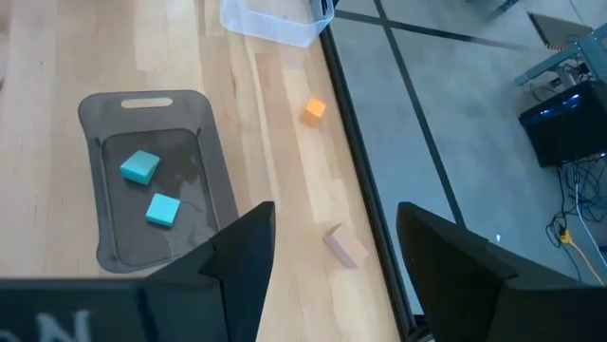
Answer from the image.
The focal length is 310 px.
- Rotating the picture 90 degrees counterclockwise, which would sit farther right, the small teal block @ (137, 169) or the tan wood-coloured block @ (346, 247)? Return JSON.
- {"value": "the tan wood-coloured block"}
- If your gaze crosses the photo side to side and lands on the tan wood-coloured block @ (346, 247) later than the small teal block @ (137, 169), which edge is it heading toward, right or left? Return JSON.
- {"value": "right"}
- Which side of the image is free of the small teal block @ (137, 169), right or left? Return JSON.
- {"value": "right"}
